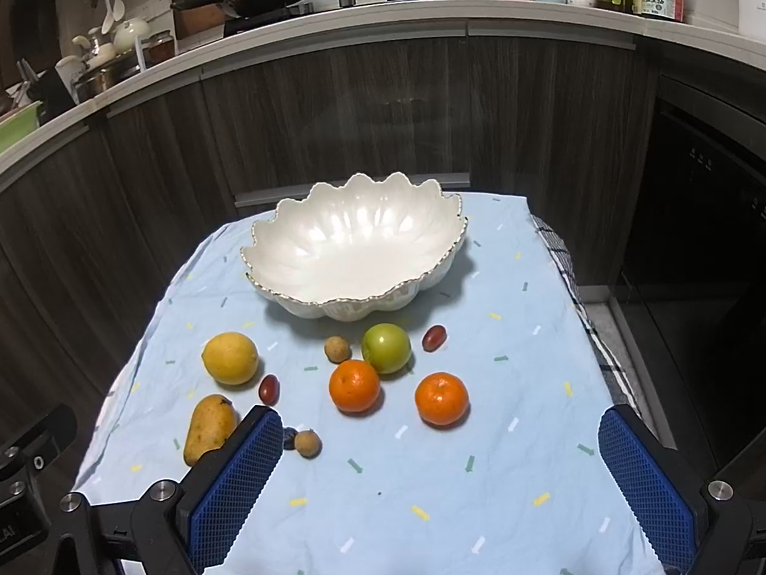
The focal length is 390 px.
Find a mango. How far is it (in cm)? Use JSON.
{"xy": [207, 426], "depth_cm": 28.1}
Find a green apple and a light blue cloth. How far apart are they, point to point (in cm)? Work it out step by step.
Green apple: pixel (385, 347), depth ≈ 34.3 cm
Light blue cloth: pixel (435, 522), depth ≈ 25.1 cm
Difference across the image ≈ 13.0 cm
Depth difference = 34.3 - 25.1 = 9.2 cm
Distance = √(difference across the image² + depth difference²) = √(13.0² + 9.2²) = 15.9 cm
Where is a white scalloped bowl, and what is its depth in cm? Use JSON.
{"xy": [357, 250], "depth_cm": 51.7}
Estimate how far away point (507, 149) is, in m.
0.78
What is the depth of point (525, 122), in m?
0.74
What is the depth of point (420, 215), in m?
0.53
